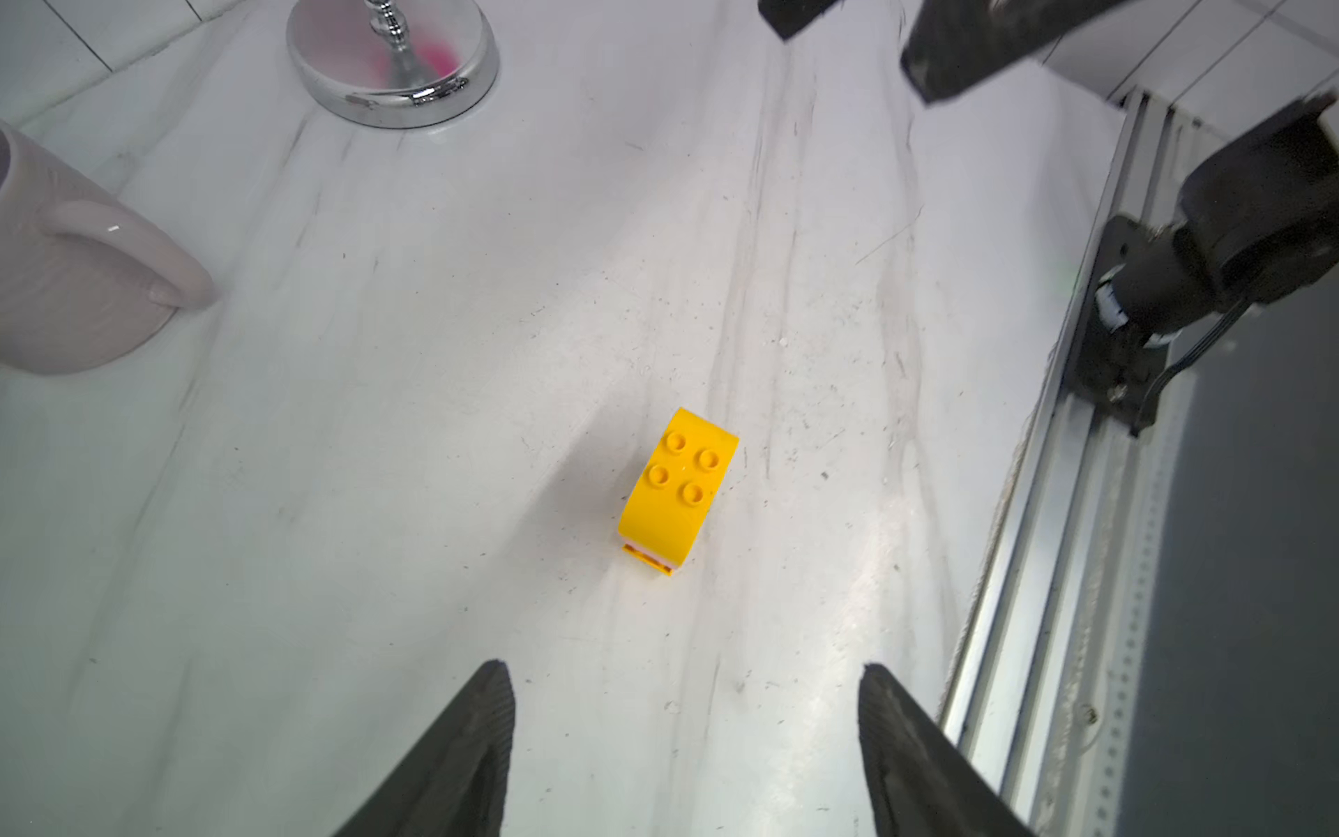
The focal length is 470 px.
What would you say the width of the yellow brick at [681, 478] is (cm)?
About 3.2 centimeters, judging by the image.
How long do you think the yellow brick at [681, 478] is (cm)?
I make the yellow brick at [681, 478] about 6.3 centimeters.
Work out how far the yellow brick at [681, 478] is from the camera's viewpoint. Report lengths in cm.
Estimated at 19.9 centimeters.
